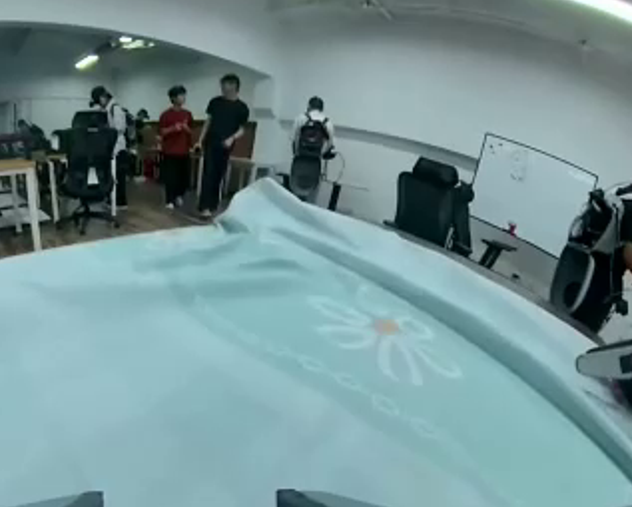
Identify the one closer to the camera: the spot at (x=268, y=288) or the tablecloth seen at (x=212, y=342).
tablecloth seen at (x=212, y=342)
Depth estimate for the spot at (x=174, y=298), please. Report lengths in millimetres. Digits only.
253
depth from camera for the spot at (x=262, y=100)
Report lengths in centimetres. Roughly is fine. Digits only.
473
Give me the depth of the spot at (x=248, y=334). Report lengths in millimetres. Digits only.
240
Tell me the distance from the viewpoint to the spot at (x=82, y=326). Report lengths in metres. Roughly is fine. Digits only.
0.18
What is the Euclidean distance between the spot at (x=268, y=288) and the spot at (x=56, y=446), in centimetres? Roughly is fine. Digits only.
25
